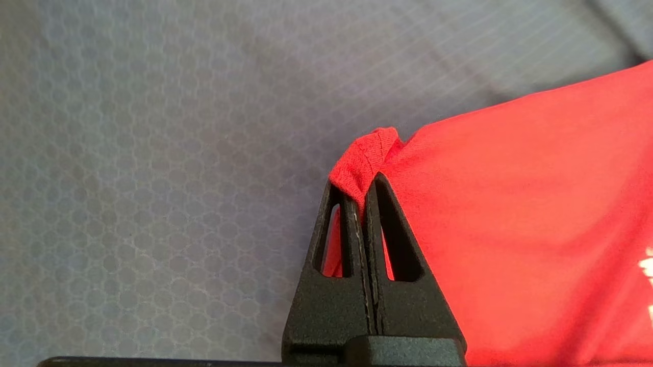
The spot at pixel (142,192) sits 13 cm from the camera.
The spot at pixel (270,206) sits 14 cm from the camera.
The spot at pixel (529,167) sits 16 cm from the camera.
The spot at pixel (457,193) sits 15 cm from the camera.
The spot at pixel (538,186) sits 16 cm from the camera.
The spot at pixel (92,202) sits 13 cm from the camera.
